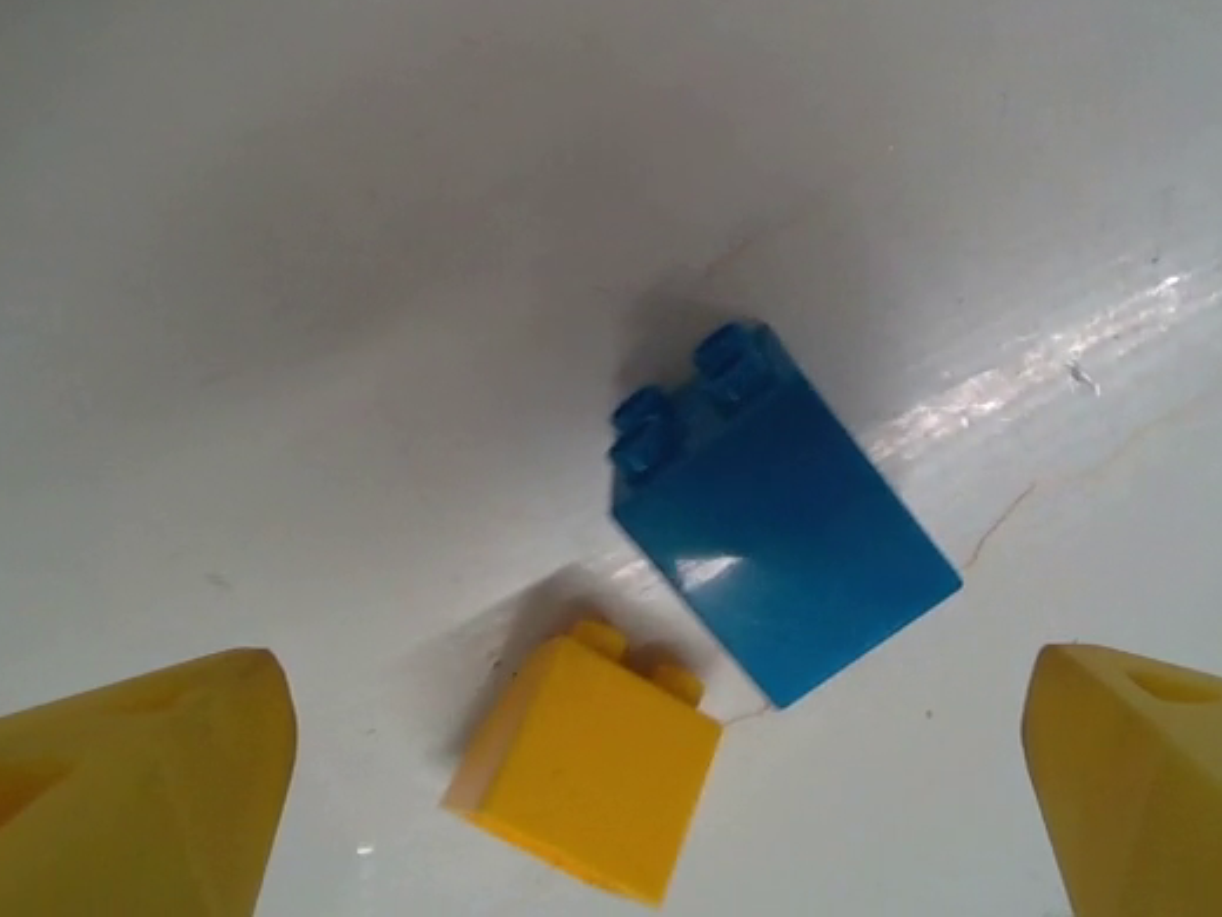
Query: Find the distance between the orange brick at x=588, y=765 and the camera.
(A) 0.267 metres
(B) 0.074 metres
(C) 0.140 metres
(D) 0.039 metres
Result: (C) 0.140 metres
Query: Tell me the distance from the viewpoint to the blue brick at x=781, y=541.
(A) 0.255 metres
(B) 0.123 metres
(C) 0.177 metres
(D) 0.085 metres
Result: (B) 0.123 metres
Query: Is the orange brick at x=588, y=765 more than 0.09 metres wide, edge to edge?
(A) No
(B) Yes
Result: (A) No
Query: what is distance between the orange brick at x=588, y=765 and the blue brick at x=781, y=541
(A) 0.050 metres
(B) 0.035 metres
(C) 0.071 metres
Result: (A) 0.050 metres
